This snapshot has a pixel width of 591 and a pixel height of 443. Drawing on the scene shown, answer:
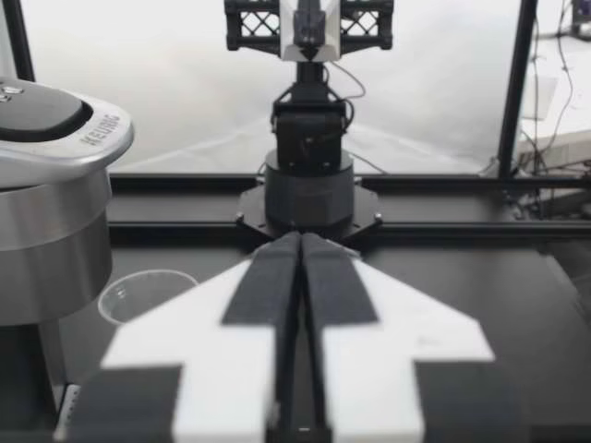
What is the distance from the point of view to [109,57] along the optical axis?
0.961 meters

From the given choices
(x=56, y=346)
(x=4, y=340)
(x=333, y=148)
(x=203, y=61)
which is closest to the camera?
(x=4, y=340)

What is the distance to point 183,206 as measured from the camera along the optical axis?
0.862 metres

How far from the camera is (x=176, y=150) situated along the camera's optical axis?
1034 mm

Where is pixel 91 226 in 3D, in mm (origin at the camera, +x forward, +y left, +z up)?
(329, 124, -4)

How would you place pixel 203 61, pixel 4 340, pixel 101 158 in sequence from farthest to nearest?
pixel 203 61, pixel 4 340, pixel 101 158

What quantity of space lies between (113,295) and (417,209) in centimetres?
46.2

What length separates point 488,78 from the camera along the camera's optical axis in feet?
3.179

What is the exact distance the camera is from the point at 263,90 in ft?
3.239

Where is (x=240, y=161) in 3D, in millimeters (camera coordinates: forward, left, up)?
(1040, 130, 102)

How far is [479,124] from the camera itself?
3.303ft

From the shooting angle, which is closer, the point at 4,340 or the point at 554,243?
the point at 4,340

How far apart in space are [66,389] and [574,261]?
2.001 ft

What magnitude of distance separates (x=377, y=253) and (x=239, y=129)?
0.392m

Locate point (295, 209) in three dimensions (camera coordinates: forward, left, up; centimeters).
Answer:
(76.2, 2.5, 1.3)

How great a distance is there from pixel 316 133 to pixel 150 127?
1.364ft

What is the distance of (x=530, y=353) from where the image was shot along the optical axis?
0.586 meters

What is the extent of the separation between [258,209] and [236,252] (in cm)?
8.2

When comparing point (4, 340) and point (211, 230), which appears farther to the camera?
point (211, 230)

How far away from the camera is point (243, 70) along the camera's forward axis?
0.972 metres

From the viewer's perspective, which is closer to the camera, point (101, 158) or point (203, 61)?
point (101, 158)

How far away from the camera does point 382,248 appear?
76.0cm

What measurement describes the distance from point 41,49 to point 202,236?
454mm
